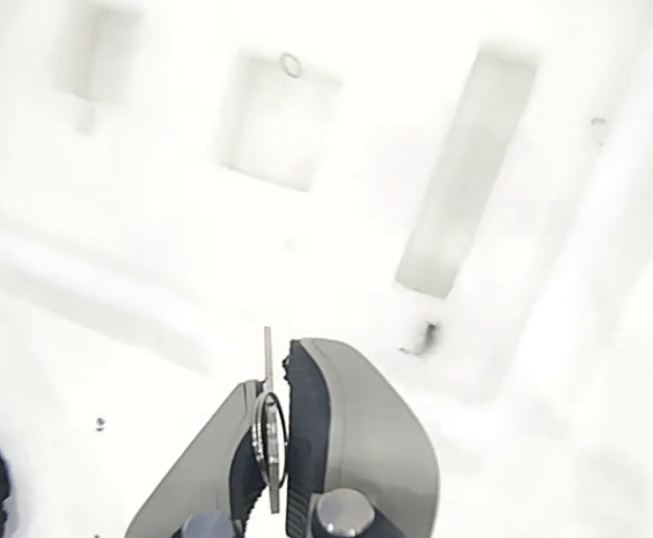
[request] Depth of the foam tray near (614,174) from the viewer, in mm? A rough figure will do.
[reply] Around 225 mm.
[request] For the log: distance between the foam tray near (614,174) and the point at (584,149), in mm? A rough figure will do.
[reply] About 15 mm apart.
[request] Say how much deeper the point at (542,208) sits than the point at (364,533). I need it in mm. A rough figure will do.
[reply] It's 155 mm farther away.
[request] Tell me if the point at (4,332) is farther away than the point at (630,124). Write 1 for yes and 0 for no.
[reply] 1
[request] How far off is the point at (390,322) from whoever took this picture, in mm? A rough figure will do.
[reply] Estimated at 248 mm.
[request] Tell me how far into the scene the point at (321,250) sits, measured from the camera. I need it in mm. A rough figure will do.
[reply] It's about 255 mm away.
